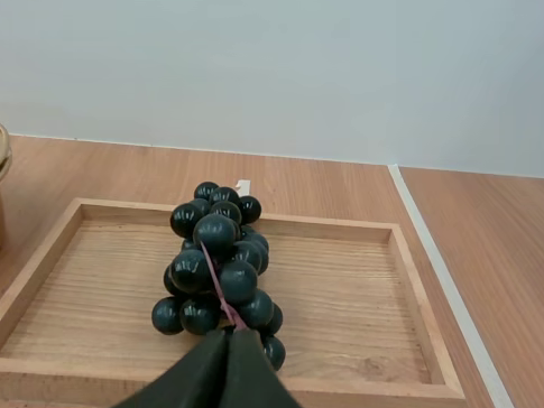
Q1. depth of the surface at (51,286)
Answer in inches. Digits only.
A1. 11

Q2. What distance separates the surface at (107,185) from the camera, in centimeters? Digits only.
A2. 41

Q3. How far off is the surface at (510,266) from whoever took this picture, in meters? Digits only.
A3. 0.36

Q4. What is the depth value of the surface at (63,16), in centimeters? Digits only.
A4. 42

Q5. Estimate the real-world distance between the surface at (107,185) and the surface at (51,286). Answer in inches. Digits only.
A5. 6

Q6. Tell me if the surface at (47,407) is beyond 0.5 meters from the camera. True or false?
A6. False.

